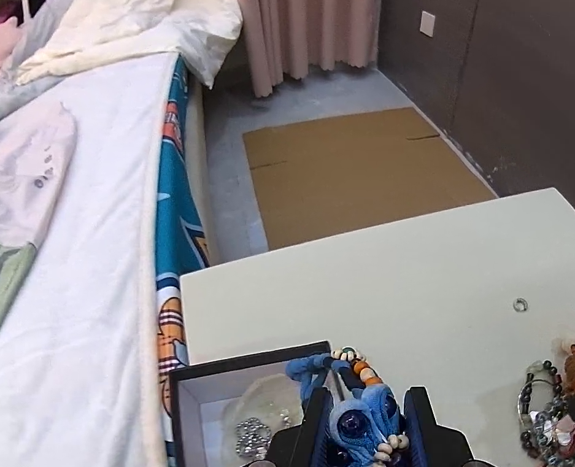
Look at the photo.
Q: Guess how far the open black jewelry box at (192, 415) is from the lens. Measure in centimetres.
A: 22.9 cm.
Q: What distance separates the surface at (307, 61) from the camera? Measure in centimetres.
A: 155.3 cm.
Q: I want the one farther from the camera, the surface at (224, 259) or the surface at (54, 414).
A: The surface at (224, 259).
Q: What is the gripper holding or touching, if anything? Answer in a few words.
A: a blue cord item with beads
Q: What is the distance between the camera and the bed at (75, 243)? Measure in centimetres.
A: 40.3 cm.
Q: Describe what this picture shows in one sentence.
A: A black gripper is at a pale table with a black-edged box and beaded jewelry, next to a bed with white bedding, with a flat piece of cardboard on the floor beyond.
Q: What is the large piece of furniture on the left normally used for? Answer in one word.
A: sleeping
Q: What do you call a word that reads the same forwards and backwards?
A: a palindrome
